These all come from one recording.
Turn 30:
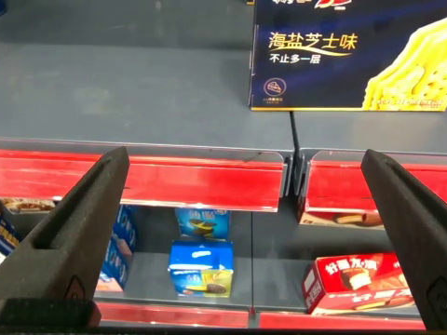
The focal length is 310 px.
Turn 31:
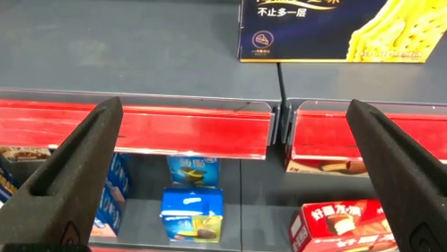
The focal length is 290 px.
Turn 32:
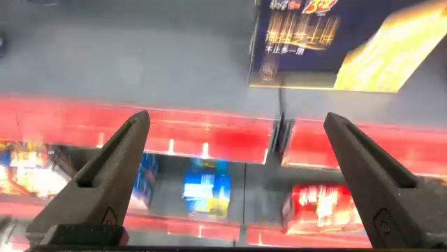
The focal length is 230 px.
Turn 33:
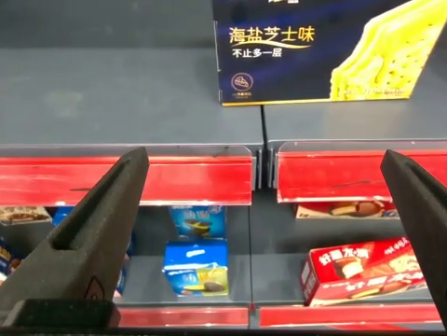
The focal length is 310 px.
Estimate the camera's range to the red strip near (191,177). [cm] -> ~23 cm
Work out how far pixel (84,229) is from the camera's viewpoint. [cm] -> ~9 cm
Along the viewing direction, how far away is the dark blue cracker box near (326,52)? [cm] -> ~21 cm
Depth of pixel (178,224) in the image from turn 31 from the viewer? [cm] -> ~47 cm
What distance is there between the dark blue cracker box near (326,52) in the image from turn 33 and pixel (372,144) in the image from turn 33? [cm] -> ~7 cm
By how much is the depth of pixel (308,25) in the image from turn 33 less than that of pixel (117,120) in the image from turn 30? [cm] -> 4 cm
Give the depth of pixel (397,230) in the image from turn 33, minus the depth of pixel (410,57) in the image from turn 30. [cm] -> 37 cm
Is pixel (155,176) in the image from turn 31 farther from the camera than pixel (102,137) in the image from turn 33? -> Yep
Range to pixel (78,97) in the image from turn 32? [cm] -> ~23 cm
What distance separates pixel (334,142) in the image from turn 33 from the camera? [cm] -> ~22 cm
